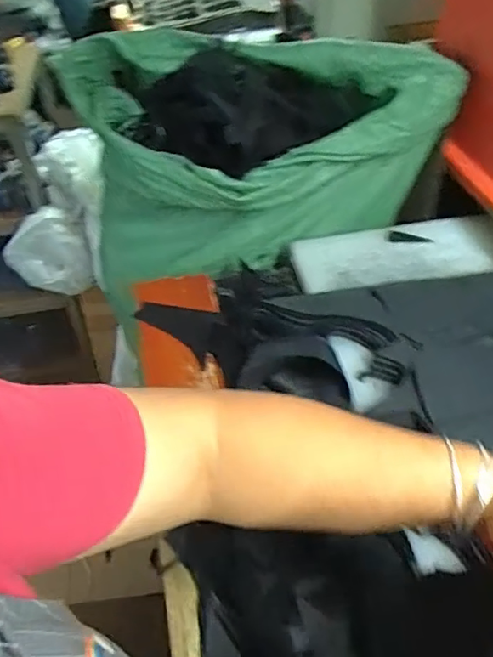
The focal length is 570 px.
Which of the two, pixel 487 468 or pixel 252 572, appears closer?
pixel 487 468

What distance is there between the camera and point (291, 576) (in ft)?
1.635

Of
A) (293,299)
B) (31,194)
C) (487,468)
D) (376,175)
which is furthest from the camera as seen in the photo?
(31,194)

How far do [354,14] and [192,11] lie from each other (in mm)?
465

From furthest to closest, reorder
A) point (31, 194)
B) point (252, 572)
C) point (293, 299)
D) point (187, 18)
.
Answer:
point (187, 18) > point (31, 194) > point (293, 299) > point (252, 572)

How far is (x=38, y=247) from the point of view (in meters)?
1.396

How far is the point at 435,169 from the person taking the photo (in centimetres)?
92.1

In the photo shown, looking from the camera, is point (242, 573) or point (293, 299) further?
point (293, 299)

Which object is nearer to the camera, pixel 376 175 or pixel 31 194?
pixel 376 175

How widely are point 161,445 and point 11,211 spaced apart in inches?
51.82

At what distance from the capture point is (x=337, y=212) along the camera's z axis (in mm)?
939

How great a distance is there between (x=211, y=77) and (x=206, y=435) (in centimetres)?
62.2

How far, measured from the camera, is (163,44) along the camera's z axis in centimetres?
87.2

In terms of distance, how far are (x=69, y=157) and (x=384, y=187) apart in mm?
854

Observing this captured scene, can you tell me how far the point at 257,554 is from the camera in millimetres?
512

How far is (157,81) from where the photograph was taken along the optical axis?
891mm

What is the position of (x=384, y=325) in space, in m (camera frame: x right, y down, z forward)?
(0.174, -0.003, 0.719)

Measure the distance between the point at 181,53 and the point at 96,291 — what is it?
32.37 inches

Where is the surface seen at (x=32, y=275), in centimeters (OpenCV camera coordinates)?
(-51.0, -12.6, 137.7)

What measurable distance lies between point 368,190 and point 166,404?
652mm

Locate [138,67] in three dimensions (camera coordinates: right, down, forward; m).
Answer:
(-0.165, -0.398, 0.878)

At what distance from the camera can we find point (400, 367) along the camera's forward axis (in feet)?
2.206

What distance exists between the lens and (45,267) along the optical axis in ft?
4.586
